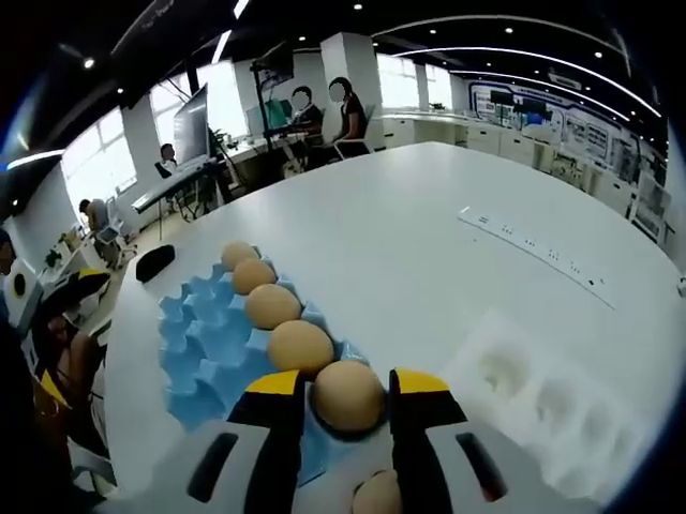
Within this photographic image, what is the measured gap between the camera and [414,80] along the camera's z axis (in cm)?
394.1

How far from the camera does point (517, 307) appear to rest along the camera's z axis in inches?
6.90

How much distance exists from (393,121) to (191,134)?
2894 mm

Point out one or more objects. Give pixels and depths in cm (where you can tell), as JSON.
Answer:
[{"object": "white tray", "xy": [547, 402]}, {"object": "egg", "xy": [348, 394], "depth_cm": 10.1}, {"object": "power strip", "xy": [531, 244], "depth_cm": 24.4}]

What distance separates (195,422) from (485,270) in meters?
0.305

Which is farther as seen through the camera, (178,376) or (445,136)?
(445,136)

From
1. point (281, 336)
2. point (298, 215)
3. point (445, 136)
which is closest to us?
point (281, 336)

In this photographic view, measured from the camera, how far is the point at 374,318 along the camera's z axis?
0.197m

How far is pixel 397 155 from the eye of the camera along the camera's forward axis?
0.647 metres

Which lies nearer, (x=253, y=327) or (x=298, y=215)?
(x=253, y=327)

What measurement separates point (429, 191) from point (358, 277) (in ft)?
0.878

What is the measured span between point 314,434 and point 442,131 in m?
3.548

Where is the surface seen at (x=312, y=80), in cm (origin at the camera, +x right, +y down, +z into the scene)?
(-71.5, -387.5, 351.5)

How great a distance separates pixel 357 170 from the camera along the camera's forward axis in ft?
1.796

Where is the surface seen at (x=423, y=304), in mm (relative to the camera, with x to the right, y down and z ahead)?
(72, 36, 200)

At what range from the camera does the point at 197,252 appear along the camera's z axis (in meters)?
0.337

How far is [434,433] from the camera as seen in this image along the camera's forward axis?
0.055m

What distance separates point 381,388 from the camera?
4.28 inches
